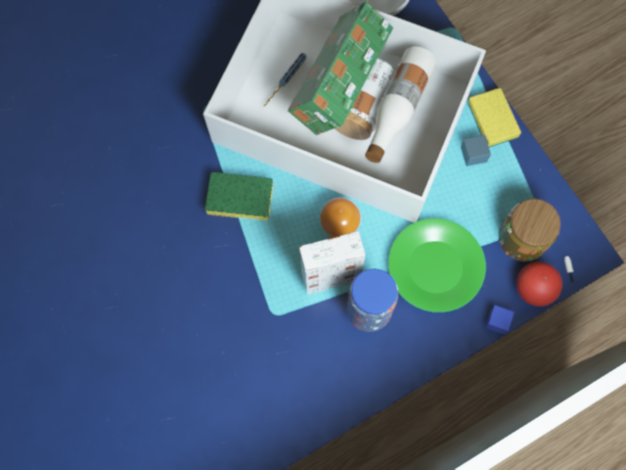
Prompt: Find the distance between the box at [340, 70] and the camera. Reply in plain English.
Response: The estimated depth of the box at [340, 70] from the camera is 4.5 feet.

Prompt: Tell me the distance from the viewpoint to the screwdriver at [289, 73]. Reply in plain English.
Response: The camera is separated from the screwdriver at [289, 73] by 5.0 feet.

Prompt: what is distance of the block at [475, 150] to the camera
Reply in plain English.
Response: The range from the camera to the block at [475, 150] is 4.8 feet.

Prompt: i need the depth for the cube at [499, 319]
Reply in plain English.
Response: From where the picture was taken, the cube at [499, 319] is about 4.5 feet away.

Prompt: Tell me the distance between the surface at [585, 55] and the cube at [499, 319]. Reply in plain English.
Response: The estimated distance from the cube at [499, 319] to the surface at [585, 55] is 4.0 feet.

Prompt: i need the depth for the surface at [209, 371]
Reply in plain English.
Response: Measured from the camera, the surface at [209, 371] is 4.6 feet away.

Prompt: Can you estimate how far the box at [340, 70] is from the block at [475, 150]? Reply in plain English.
Response: Straight-line distance, the block at [475, 150] to the box at [340, 70]: 1.0 feet.

Prompt: Which is the more faraway one, the surface at [273, 91] or the surface at [585, 55]? Reply in plain English.
Response: Comparing the surface at [585, 55] and the surface at [273, 91], the more distant object is the surface at [585, 55].

